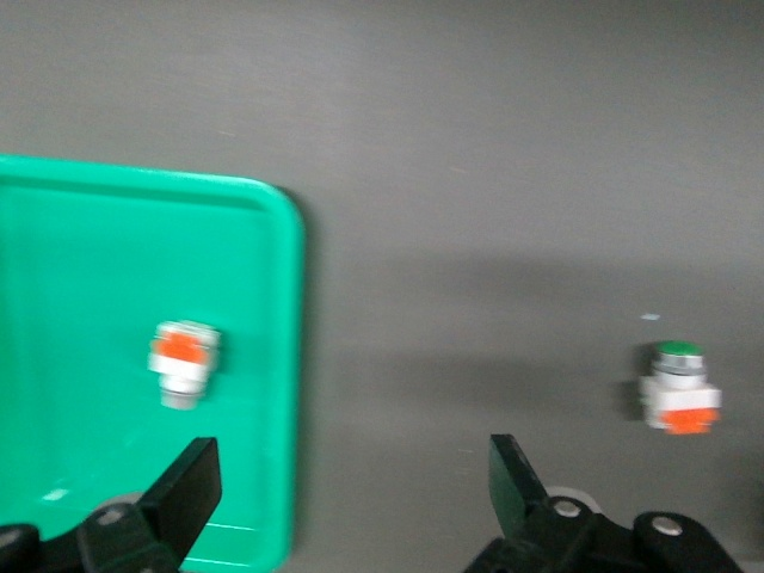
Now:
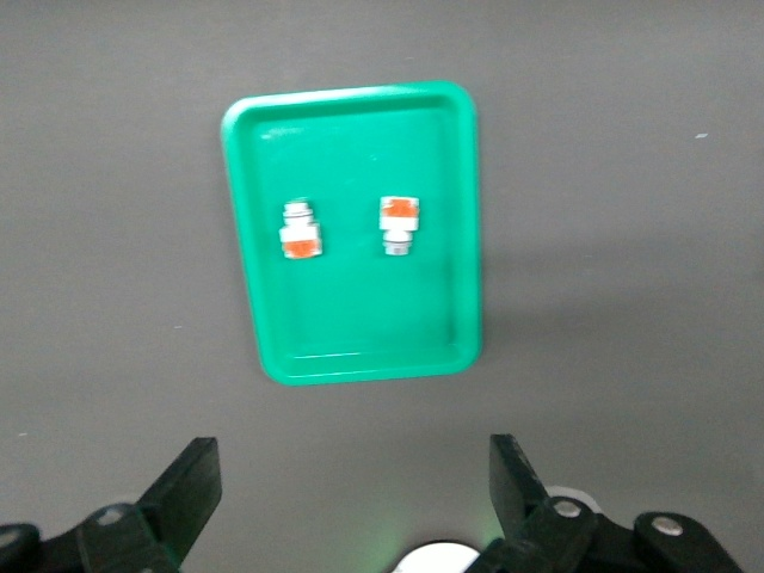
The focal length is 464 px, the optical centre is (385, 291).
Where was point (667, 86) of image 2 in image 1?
[605, 239]
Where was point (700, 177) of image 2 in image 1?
[640, 373]
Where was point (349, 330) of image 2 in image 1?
[122, 481]
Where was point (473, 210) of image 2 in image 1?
[288, 368]
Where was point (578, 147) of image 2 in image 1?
[464, 301]
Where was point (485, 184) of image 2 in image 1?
[323, 327]
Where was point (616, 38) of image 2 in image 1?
[535, 158]
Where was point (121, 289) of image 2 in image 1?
out of view
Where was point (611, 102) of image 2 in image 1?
[520, 246]
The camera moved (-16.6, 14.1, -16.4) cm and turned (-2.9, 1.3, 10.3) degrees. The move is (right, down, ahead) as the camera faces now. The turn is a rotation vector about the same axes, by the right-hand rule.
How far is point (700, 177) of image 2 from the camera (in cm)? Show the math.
Same point in image 1: (640, 373)
Lens distortion: small
With the camera's turn undone = (640, 373) rotated by (2.9, -1.3, -10.3) degrees = (633, 303)
Disparity in y = 303 - 177 = 126 px
Pixels from centre = 303 - 291 = 12 px
Depth = (focal length · move down - pixels from centre · move ahead) / disparity = (464 · 14.1 - 12 · (-16.4)) / 126 = (6542.4 - (-196.8)) / 126 = 6739.2 / 126 = 53.5 cm
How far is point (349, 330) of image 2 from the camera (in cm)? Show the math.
Same point in image 1: (122, 481)
Lens distortion: small
With the camera's turn undone = (122, 481) rotated by (2.9, -1.3, -10.3) degrees = (150, 500)
Disparity in x = 150 - 349 = -199 px
Pixels from centre = 150 - 385 = -235 px
Depth = (focal length · move right - pixels from centre · move ahead) / disparity = (464 · (-16.6) - (-235) · (-16.4)) / (-199) = (-7702.4 - 3854) / (-199) = -11556.4 / (-199) = 58.1 cm
